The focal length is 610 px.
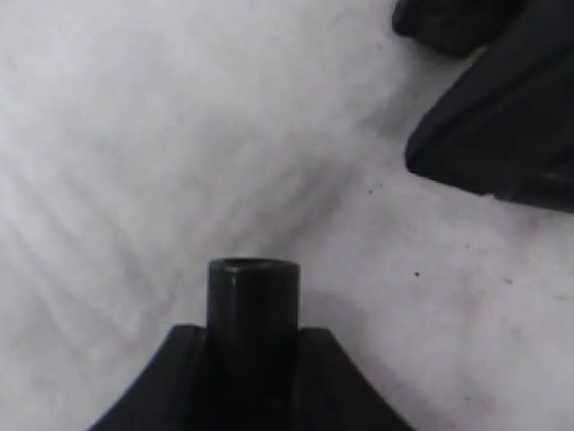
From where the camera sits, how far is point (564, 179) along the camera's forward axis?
5.12 inches

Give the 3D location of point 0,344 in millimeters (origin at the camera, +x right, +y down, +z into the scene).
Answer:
(-65, 29, 136)

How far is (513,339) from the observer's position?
0.142 meters

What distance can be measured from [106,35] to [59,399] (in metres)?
0.084

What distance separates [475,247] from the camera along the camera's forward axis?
0.143 m

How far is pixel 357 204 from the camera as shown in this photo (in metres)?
0.142

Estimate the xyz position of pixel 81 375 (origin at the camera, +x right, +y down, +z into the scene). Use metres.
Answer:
(-0.046, 0.036, 0.136)

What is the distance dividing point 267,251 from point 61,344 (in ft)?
0.167

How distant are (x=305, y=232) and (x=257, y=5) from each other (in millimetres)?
54

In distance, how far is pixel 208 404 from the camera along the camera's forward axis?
109mm

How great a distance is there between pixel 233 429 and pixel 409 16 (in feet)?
0.303

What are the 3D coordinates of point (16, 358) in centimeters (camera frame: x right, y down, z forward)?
(-6.1, 3.2, 13.6)

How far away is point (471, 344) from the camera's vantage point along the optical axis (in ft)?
0.465

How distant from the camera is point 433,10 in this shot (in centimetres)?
13.3

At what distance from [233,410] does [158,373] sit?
0.064 feet

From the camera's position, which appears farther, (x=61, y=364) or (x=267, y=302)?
(x=61, y=364)

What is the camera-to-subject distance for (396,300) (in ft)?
0.464

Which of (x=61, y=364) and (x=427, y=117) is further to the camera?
(x=61, y=364)

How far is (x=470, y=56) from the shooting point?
145 millimetres
